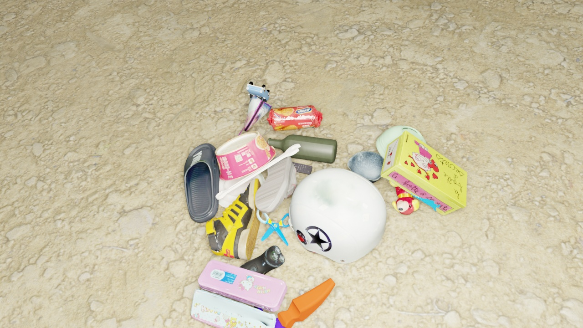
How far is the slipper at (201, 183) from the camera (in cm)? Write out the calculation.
Opposite edges: (201, 144), (201, 222)
True size across the view ≈ 22.4 cm
Size in pixels = 222 - 144 = 78 px
Focal length ≈ 420 px
Depth = focal length × true size / size in pixels = 420 × 22.4 / 78 = 120.6 cm
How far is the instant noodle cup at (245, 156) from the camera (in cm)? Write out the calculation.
Opposite edges: (220, 178), (274, 148)
True size across the view ≈ 17.6 cm
Size in pixels = √((274 - 220)² + (178 - 148)²) = 62 px
Depth = focal length × true size / size in pixels = 420 × 17.6 / 62 = 119.2 cm
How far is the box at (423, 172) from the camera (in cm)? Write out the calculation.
Opposite edges: (386, 147), (466, 204)
True size across the view ≈ 25.4 cm
Size in pixels = √((466 - 386)² + (204 - 147)²) = 98 px
Depth = focal length × true size / size in pixels = 420 × 25.4 / 98 = 108.9 cm
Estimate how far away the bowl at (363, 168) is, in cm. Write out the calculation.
Opposite edges: (349, 159), (380, 177)
True size across the view ≈ 10.3 cm
Size in pixels = √((380 - 349)² + (177 - 159)²) = 36 px
Depth = focal length × true size / size in pixels = 420 × 10.3 / 36 = 120.2 cm
